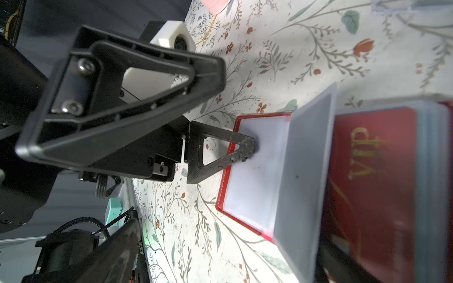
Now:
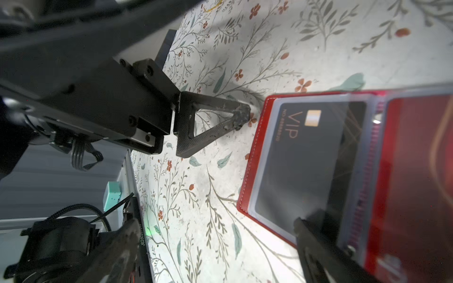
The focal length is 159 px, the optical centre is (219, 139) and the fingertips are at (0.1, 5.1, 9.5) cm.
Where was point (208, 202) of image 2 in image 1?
[196, 206]
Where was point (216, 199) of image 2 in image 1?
[202, 203]
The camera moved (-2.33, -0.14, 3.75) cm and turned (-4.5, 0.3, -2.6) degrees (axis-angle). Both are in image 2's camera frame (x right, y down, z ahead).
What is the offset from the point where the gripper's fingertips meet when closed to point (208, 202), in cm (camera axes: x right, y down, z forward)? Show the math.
Same point in image 1: (196, 206)
Lens distortion: small
With the camera's turn undone = (196, 206) rotated by (4.5, -0.3, 2.6) degrees = (193, 191)
Disparity in x = 193 - 208 = -15 px
Pixels from centre = 193 - 219 = -26 px
Depth = (focal length * move right - pixels from centre * move ahead) / disparity = (159 * (-2.33) - (-26) * 3.75) / (-15) = (-370.47 - (-97.5)) / (-15) = -272.97 / (-15) = 18.2 cm
Right of the camera: about -1.3 cm
Down from the camera: about 6.7 cm
From the fingertips = (right, down, depth) - fingertips = (-1.3, 6.7, 18.2) - (0.1, 5.1, 9.5) = (-1.4, 1.6, 8.7) cm
Is that point where the fingertips would close? no
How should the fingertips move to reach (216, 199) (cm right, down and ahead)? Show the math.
Same point in image 1: (202, 203)
Lens distortion: small
With the camera's turn undone = (202, 203) rotated by (4.5, -0.3, 2.6) degrees = (199, 188)
Disparity in x = 199 - 216 = -17 px
Pixels from centre = 199 - 219 = -20 px
Depth = (focal length * move right - pixels from centre * move ahead) / disparity = (159 * (-2.33) - (-20) * 3.75) / (-17) = (-370.47 - (-75)) / (-17) = -295.47 / (-17) = 17.4 cm
Right of the camera: about -0.3 cm
Down from the camera: about 6.2 cm
From the fingertips = (right, down, depth) - fingertips = (-0.3, 6.2, 17.4) - (0.1, 5.1, 9.5) = (-0.4, 1.1, 7.9) cm
Is that point where the fingertips would close? no
